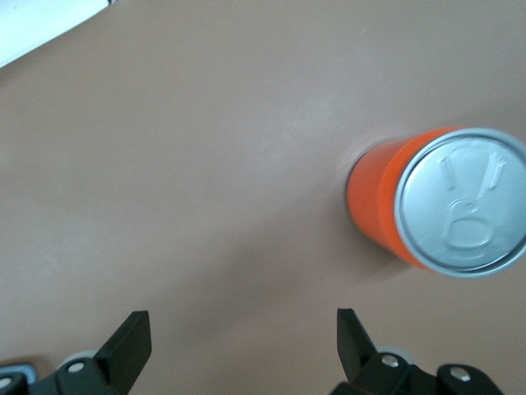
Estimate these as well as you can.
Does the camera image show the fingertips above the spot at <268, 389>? yes
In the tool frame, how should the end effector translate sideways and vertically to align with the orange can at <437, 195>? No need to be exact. right 0.20m; up 0.04m
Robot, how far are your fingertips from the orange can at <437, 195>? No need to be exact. 0.28m
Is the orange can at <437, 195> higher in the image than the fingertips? yes
